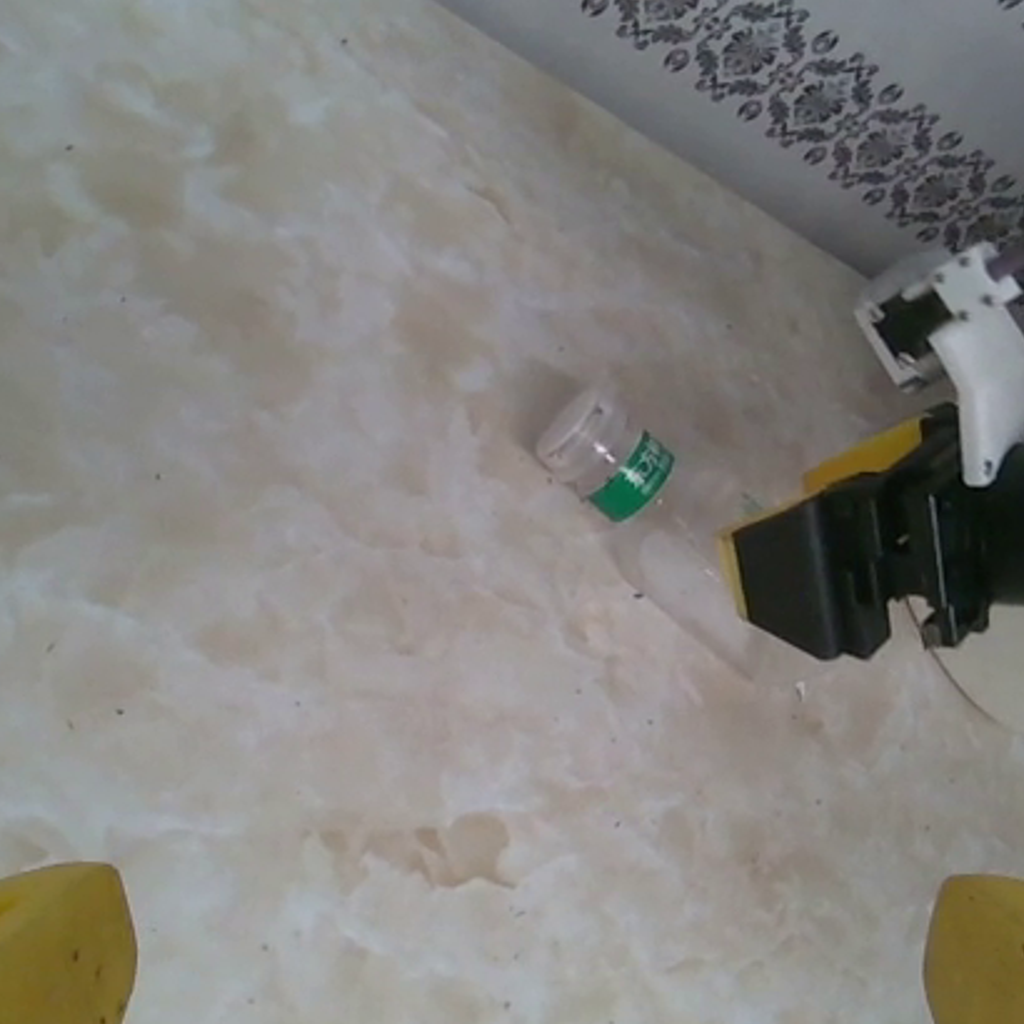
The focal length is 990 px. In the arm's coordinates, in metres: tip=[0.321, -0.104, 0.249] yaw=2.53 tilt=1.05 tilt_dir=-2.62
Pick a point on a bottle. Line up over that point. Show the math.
Bottle: pixel (698, 495)
Spot straight below the gripper: (6, 986)
Error right in the image ≈ 0.273 m
Error up in the image ≈ 0.240 m
Image right, in the arm's axes = (cos(yaw), sin(yaw)) = (cos(2.53), sin(2.53)) = (-0.819, 0.574)
Image up, in the arm's axes = (-sin(yaw), cos(yaw)) = (-0.574, -0.819)
Move = error right · image right + error up · image up = 0.273 · (-0.819, 0.574) + 0.240 · (-0.574, -0.819) = (-0.361, -0.040) m
Target = tip + move = (0.321, -0.104) + (-0.361, -0.040) = (-0.040, -0.144) m
Distance to move = √((-0.361)² + (-0.040)²) = 0.363 m
Lined up before moving (within 0.02 m)? 0.363 ≥ 0.02, so no
